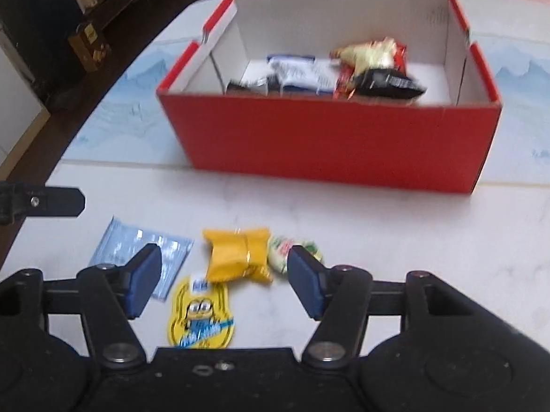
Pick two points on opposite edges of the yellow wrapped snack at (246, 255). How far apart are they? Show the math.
Physical size ≈ 4.6 cm
Edge pixels: (209, 257), (268, 255)
Size in pixels = √((268 - 209)² + (257 - 255)²) = 59 px
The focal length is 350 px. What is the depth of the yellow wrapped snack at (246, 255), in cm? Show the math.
Distance from the camera = focal length × physical size / size in pixels = 350 × 4.6 / 59 = 27.3 cm
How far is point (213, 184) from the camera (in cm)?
35.4
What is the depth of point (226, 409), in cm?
4.4
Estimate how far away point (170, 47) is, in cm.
58.4
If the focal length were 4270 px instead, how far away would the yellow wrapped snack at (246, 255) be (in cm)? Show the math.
Distance from the camera = focal length × physical size / size in pixels = 4270 × 4.6 / 59 = 332.9 cm
